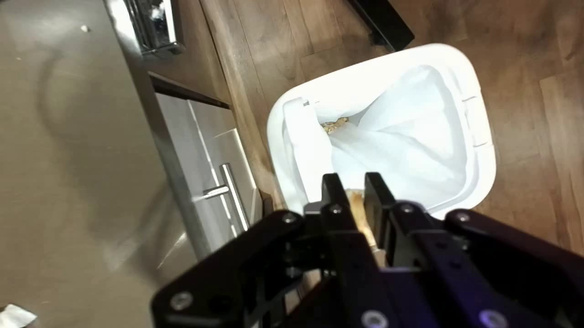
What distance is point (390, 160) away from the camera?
823 mm

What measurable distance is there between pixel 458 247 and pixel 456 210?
3.3 cm

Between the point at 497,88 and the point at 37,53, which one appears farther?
the point at 497,88

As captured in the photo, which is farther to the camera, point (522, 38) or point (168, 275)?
point (522, 38)

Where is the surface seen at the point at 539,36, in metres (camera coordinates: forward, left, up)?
(1.184, -0.867, 0.456)

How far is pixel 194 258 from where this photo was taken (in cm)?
23.2

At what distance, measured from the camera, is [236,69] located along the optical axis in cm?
112.3

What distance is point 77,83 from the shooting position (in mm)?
214

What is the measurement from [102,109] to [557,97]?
1.504 metres

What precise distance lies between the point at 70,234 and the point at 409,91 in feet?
2.092

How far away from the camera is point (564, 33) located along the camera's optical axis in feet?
3.903

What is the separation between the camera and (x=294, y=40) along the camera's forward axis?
3.722 ft

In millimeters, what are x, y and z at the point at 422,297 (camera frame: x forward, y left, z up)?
(87, -33, -34)

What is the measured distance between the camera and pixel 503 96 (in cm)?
121.5

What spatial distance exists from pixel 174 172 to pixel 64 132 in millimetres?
73

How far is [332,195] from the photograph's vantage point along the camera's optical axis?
0.143 m

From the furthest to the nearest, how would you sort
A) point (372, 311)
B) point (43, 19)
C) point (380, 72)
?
1. point (380, 72)
2. point (43, 19)
3. point (372, 311)

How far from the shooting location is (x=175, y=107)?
35.0cm

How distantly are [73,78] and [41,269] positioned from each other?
129 mm

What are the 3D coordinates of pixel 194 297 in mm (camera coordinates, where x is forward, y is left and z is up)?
(84, 25, -33)

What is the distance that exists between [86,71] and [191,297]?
0.630 feet

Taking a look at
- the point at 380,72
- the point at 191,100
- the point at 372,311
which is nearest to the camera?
the point at 372,311

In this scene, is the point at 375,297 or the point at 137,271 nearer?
the point at 375,297
